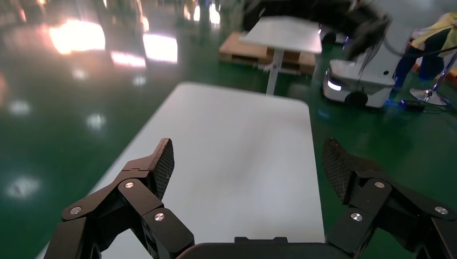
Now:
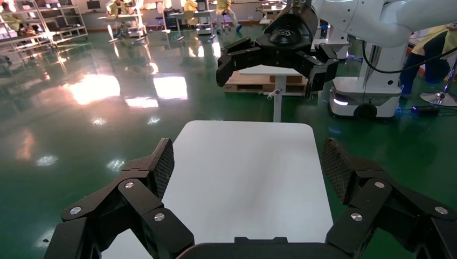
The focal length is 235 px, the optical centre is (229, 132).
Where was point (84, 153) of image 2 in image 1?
[63, 106]
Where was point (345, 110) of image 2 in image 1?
[337, 95]
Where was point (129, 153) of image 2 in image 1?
[111, 112]
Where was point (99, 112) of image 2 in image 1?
[81, 65]
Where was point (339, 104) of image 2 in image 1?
[332, 88]
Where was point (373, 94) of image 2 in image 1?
[367, 83]
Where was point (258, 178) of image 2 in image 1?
[249, 153]
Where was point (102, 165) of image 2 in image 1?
[81, 121]
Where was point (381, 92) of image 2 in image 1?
[376, 82]
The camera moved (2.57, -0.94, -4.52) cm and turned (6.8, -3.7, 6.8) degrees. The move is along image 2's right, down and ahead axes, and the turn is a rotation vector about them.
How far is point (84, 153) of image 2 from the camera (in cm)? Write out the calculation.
Match in image 1: (63, 106)
Lens distortion: small
With the camera's turn undone = (63, 106) rotated by (-6.8, 3.7, -6.8) degrees = (85, 153)
Disparity in x = 85 - 84 = 1 px, too small to triangulate
Depth by eye ~ 209.5 cm
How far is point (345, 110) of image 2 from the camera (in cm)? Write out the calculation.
Match in image 1: (337, 95)
Lens distortion: small
With the camera's turn undone = (337, 95) rotated by (-6.8, 3.7, -6.8) degrees = (351, 109)
Disparity in x = 351 - 345 = 6 px, too small to triangulate
Depth by eye ~ 235.4 cm
